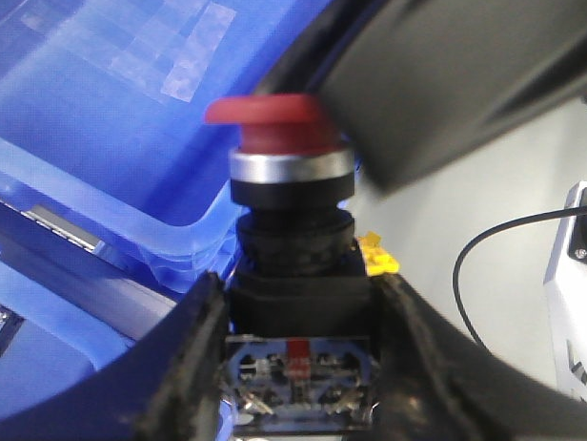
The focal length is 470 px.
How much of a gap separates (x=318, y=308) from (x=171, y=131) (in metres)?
0.37

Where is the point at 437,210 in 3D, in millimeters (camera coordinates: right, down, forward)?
(448, -31, 1459)

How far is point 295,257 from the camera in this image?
10.7cm

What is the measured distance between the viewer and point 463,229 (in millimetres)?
1434

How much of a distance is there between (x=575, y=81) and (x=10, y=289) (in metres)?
0.23

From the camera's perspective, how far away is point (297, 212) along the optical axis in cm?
10.5

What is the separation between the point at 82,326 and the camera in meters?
0.22

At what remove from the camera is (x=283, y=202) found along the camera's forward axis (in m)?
0.10

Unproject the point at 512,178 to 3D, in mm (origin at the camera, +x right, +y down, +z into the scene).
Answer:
(702, -134, 1509)

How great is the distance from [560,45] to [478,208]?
4.855 feet

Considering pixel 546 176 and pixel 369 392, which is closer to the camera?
pixel 369 392

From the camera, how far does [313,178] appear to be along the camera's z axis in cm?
10.2

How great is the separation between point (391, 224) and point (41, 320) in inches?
50.33

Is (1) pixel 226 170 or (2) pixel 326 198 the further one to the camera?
(1) pixel 226 170

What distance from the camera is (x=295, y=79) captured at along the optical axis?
11.2cm

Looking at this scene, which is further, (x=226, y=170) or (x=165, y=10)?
(x=165, y=10)

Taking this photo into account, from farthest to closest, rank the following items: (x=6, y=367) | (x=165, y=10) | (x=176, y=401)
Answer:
(x=165, y=10) > (x=6, y=367) > (x=176, y=401)

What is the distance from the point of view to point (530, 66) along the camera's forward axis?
83 millimetres

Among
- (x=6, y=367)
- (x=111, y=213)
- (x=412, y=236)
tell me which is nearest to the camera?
(x=111, y=213)

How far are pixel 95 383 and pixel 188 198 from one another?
360 mm

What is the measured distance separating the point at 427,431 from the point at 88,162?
1.322 ft

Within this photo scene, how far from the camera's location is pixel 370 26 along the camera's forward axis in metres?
0.09

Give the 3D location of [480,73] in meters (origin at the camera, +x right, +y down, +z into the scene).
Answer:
(0.034, -0.027, 0.086)
